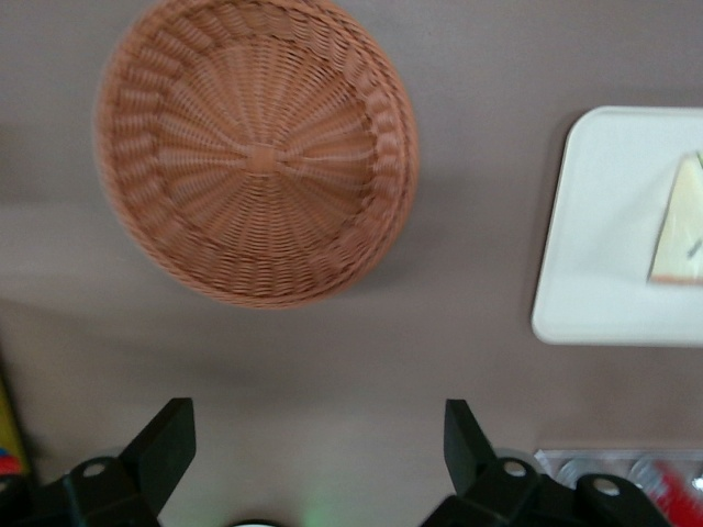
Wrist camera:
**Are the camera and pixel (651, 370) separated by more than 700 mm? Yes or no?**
No.

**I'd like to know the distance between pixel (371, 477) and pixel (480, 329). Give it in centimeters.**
That's roughly 27 cm.

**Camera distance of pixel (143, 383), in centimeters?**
About 54 cm from the camera.

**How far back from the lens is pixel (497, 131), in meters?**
It's roughly 0.43 m from the lens.

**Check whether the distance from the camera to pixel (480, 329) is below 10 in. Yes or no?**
No.

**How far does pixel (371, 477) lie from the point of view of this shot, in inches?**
I'd say 24 in.

